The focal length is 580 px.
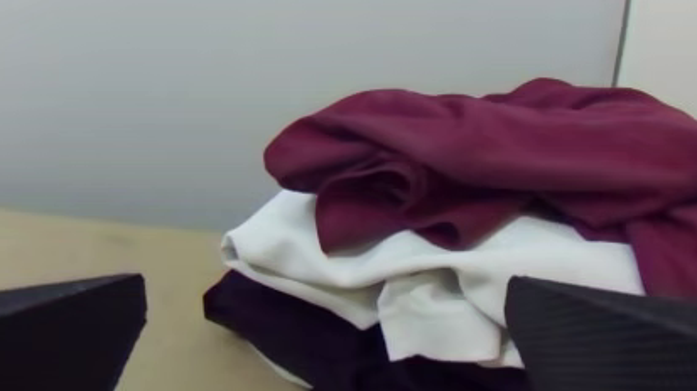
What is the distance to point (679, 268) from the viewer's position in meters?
0.217

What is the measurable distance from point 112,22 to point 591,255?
501mm

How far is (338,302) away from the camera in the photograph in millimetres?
285

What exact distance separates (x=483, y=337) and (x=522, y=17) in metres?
0.526

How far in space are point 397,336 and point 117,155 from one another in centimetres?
42.6

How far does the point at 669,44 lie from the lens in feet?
2.181

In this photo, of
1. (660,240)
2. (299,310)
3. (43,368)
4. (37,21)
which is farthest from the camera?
(37,21)

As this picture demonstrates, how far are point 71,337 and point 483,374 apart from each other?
0.223m

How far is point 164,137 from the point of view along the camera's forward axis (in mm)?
586

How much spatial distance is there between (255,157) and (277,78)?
89 mm

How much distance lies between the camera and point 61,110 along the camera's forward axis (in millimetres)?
547

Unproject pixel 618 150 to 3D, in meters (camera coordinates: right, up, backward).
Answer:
(0.122, 0.018, -0.241)

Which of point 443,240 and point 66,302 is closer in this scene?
point 66,302

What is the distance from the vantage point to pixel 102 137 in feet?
1.860

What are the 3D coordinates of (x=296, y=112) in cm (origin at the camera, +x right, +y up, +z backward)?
(-5.6, 9.0, -61.8)

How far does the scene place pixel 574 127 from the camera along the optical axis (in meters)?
0.251

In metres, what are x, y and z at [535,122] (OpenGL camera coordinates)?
(0.086, 0.033, -0.255)

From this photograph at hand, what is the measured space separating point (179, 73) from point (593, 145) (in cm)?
44.6

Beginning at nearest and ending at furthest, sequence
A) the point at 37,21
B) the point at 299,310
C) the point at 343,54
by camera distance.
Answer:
1. the point at 299,310
2. the point at 37,21
3. the point at 343,54

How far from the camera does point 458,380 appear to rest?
273 mm

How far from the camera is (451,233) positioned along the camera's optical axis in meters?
0.243

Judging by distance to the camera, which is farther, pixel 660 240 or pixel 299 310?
pixel 299 310
